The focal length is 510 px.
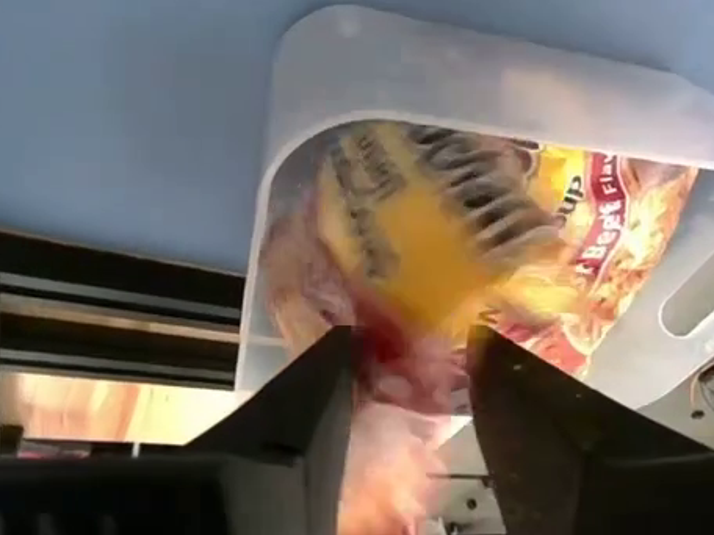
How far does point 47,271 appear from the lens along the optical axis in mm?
207

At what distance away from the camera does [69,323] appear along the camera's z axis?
0.23 meters

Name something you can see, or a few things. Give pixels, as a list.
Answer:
- blurred red-and-yellow noodle packet [503, 236]
- clear bin [343, 82]

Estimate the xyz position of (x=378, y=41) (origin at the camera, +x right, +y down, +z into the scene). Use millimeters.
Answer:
(6, -65, 148)

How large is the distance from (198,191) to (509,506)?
16.8cm

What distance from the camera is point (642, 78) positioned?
188 millimetres

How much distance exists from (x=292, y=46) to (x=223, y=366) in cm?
17.1

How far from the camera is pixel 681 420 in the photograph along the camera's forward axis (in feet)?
8.88

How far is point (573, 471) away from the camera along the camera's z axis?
0.06m

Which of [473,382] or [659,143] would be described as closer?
[473,382]

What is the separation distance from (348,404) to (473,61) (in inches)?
4.48

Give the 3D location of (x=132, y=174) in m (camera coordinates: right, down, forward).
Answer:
(-0.085, -0.035, 0.197)

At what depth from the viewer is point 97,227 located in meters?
0.21

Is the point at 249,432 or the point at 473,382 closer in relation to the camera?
the point at 249,432

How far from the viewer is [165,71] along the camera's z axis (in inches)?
6.78

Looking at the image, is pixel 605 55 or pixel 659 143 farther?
pixel 605 55

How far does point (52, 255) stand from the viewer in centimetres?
21.1
